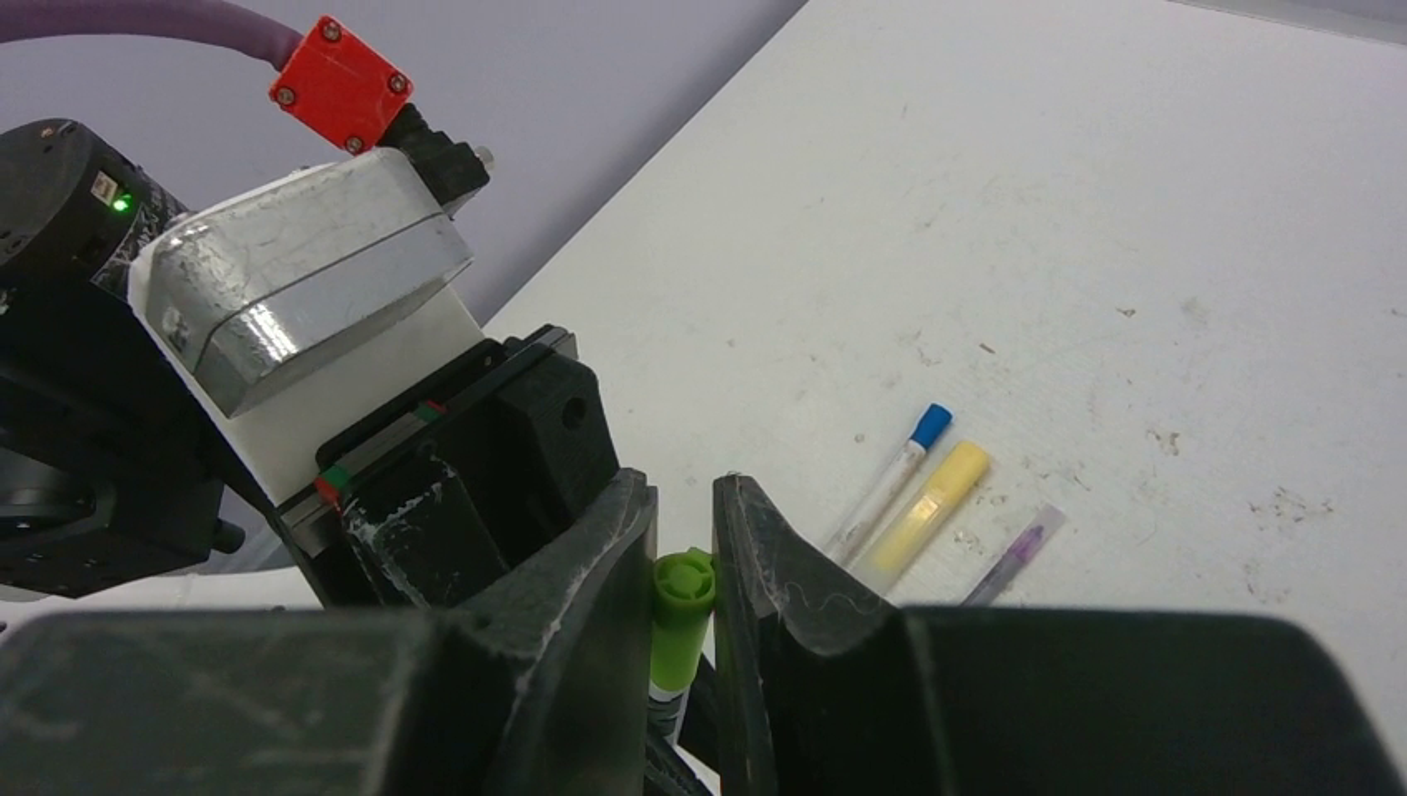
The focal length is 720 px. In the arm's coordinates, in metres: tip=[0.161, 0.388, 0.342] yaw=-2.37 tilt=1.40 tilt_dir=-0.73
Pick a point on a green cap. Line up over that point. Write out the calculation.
Green cap: pixel (686, 589)
Spot straight below the gripper: (893, 691)
Offset right in the image ≈ 0.006 m (as if seen from straight overhead; perspective puts the point's pixel left of the landing spot)
Offset up in the image ≈ -0.025 m (as if seen from straight overhead; perspective puts the point's pixel above the landing spot)
Image right, in the arm's axes = (cos(yaw), sin(yaw)) = (cos(-2.37), sin(-2.37)) = (-0.717, -0.697)
Image up, in the arm's axes = (-sin(yaw), cos(yaw)) = (0.697, -0.717)
Move = offset right × image right + offset up × image up = 0.006 × (-0.717, -0.697) + (-0.025) × (0.697, -0.717) = (-0.022, 0.014) m
New position = tip + move = (0.161, 0.388) + (-0.022, 0.014) = (0.139, 0.402) m
Length of the move = √((-0.022)² + 0.014²) = 0.026 m
Lined up before the move (within 0.02 m)? 0.026 ≥ 0.02, so no
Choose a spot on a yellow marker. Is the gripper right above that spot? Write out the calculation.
Yellow marker: pixel (911, 531)
Spot straight below the gripper: (893, 691)
Offset right in the image ≈ 0.024 m
Offset up in the image ≈ 0.092 m
Image right, in the arm's axes = (cos(yaw), sin(yaw)) = (cos(-2.37), sin(-2.37)) = (-0.717, -0.697)
Image up, in the arm's axes = (-sin(yaw), cos(yaw)) = (0.697, -0.717)
Move = offset right × image right + offset up × image up = 0.024 × (-0.717, -0.697) + 0.092 × (0.697, -0.717) = (0.047, -0.083) m
New position = tip + move = (0.161, 0.388) + (0.047, -0.083) = (0.208, 0.305) m
Length of the move = √(0.047² + (-0.083)²) = 0.095 m
Lined up (within 0.02 m)? 0.095 ≥ 0.02, so no
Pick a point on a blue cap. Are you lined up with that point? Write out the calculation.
Blue cap: pixel (934, 418)
Spot straight below the gripper: (893, 691)
Offset right in the image ≈ 0.051 m
Offset up in the image ≈ 0.167 m
Image right, in the arm's axes = (cos(yaw), sin(yaw)) = (cos(-2.37), sin(-2.37)) = (-0.717, -0.697)
Image up, in the arm's axes = (-sin(yaw), cos(yaw)) = (0.697, -0.717)
Move = offset right × image right + offset up × image up = 0.051 × (-0.717, -0.697) + 0.167 × (0.697, -0.717) = (0.080, -0.155) m
New position = tip + move = (0.161, 0.388) + (0.080, -0.155) = (0.241, 0.233) m
Length of the move = √(0.080² + (-0.155)²) = 0.174 m
Lined up (within 0.02 m)? 0.174 ≥ 0.02, so no
